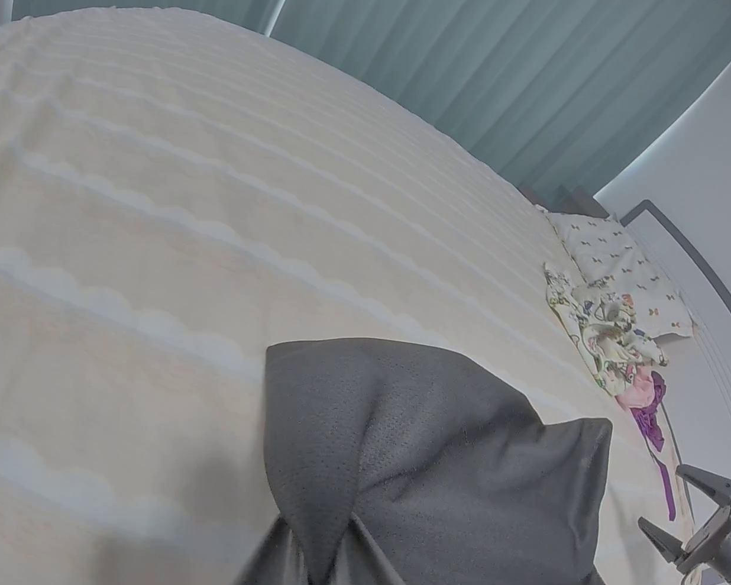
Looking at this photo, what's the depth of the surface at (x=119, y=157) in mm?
170

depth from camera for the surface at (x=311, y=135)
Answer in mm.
362

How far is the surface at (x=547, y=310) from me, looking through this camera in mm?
474

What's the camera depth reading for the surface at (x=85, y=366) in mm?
87

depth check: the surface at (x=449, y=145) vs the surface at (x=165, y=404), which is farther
surface at (x=449, y=145)

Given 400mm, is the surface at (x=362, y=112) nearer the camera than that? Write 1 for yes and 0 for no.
0

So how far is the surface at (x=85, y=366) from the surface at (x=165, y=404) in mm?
37

